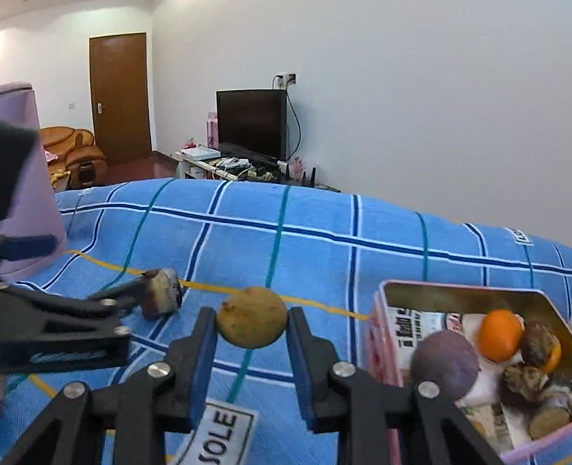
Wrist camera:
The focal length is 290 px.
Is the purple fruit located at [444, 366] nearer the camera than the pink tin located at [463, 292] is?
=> Yes.
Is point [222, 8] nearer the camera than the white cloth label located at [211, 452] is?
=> No.
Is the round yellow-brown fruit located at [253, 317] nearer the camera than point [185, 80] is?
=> Yes.
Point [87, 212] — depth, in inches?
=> Approximately 12.9 inches.
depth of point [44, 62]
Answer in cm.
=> Approximately 233.6 centimeters.
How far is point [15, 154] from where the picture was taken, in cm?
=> Approximately 6.6 centimeters.
